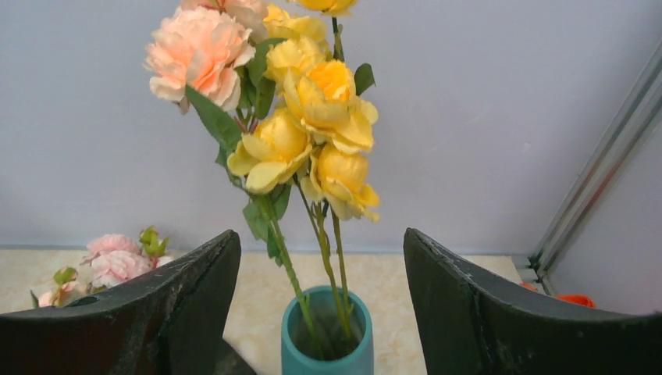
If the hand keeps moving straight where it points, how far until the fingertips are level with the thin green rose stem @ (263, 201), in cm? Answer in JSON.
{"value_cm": 7.3}
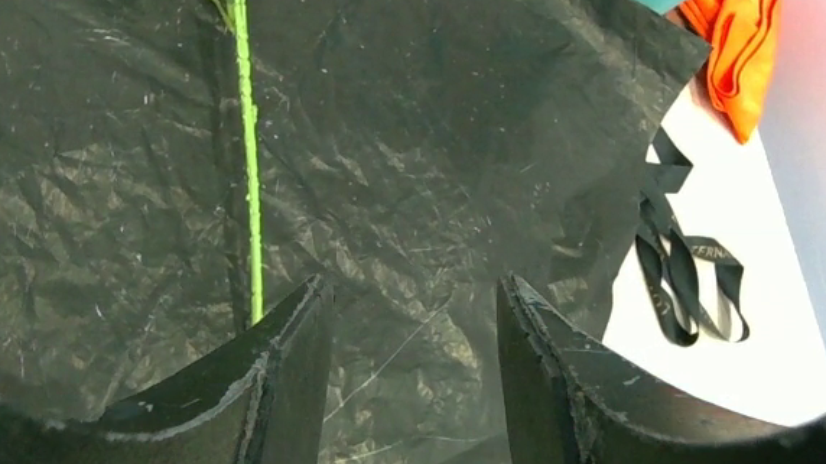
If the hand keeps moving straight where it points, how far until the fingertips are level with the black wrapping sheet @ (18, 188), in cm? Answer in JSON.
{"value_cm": 8.1}
